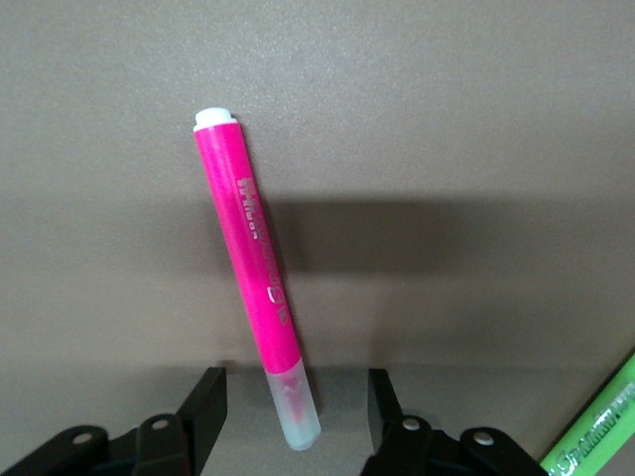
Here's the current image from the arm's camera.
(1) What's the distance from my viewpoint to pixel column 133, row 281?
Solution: That's 15.1 cm.
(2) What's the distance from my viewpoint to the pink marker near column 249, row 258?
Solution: That's 13.8 cm.
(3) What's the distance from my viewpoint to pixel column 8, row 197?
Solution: That's 14.4 cm.
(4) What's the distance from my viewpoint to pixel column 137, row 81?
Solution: That's 13.4 cm.
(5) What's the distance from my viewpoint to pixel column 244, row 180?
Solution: That's 13.4 cm.
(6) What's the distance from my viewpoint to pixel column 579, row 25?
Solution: That's 12.8 cm.
